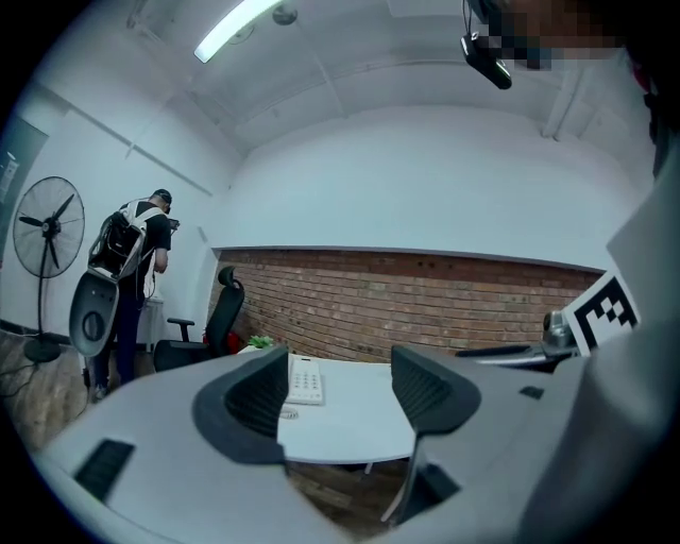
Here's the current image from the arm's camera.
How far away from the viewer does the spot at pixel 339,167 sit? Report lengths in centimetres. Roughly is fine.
121 cm
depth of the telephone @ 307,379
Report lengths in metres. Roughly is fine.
0.47 m
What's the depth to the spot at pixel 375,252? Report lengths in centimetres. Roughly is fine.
109 cm
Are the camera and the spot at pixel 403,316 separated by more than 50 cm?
yes
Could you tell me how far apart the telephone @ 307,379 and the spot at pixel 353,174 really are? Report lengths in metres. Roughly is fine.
1.31 m
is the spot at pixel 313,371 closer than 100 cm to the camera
yes
